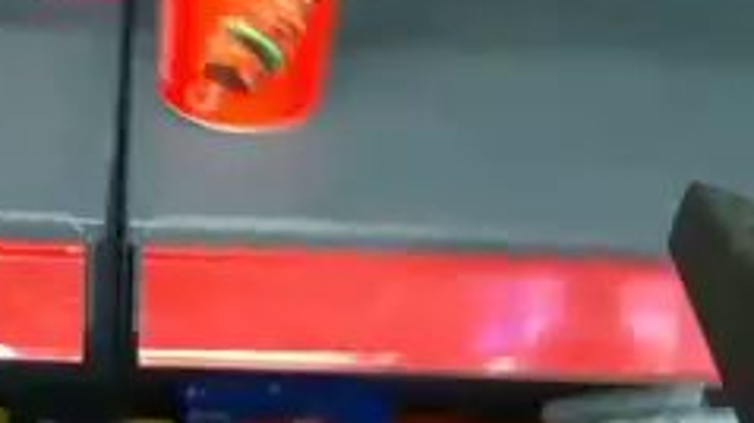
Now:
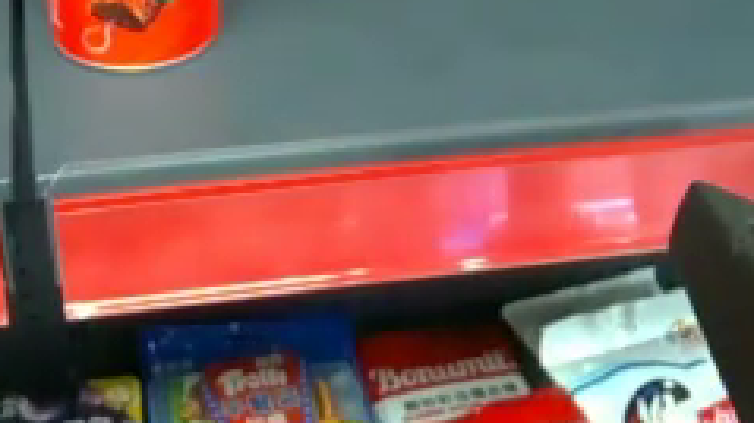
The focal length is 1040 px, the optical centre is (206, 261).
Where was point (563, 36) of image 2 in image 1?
[654, 156]
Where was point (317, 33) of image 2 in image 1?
[413, 119]
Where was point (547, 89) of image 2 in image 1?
[634, 207]
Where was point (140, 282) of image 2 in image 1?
[204, 337]
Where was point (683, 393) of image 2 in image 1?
out of view
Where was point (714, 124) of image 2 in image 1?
out of view
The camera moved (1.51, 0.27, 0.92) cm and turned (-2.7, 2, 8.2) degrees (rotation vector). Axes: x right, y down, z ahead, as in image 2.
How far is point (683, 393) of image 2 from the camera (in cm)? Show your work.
Same point in image 1: out of view, so can't triangulate
Depth by eye ~ 71.6 cm
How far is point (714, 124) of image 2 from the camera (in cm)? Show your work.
Same point in image 1: out of view, so can't triangulate
Depth by eye ~ 35.0 cm
